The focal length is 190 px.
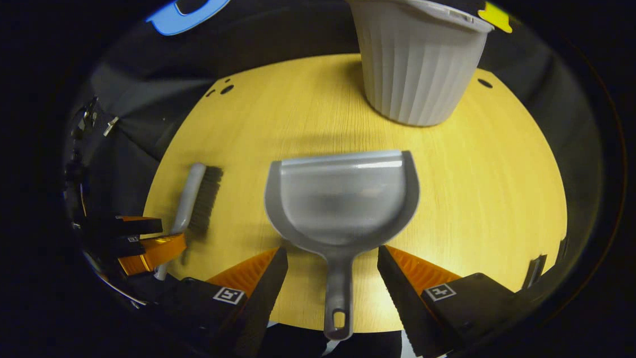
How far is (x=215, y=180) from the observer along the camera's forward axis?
0.981 feet

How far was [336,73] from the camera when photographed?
375 mm

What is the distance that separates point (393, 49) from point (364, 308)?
0.370 m

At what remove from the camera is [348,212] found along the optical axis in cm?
22.8

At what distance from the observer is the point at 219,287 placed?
0.071 m

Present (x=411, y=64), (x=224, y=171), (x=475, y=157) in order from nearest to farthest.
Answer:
(x=411, y=64)
(x=475, y=157)
(x=224, y=171)

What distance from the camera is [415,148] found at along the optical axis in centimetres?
25.3

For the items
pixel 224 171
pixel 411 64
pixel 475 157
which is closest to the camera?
pixel 411 64

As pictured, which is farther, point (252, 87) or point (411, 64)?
point (252, 87)

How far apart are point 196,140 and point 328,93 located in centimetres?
34.6

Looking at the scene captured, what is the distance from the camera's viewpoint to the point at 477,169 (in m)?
0.208

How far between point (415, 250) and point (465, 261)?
0.088m

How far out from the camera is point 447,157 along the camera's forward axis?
0.232 m

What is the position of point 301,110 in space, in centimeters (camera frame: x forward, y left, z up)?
(33.6, 3.5, 15.4)

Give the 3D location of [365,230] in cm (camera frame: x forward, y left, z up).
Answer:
(21.3, -6.0, -7.4)

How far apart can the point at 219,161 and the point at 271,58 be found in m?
0.413

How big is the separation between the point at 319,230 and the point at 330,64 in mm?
462

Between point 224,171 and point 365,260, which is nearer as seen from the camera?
point 365,260

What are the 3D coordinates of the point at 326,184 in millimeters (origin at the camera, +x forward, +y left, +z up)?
(246, -12, -9)

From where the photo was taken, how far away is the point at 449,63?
0.405 ft

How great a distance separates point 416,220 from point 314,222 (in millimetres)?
136

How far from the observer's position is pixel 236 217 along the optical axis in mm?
265
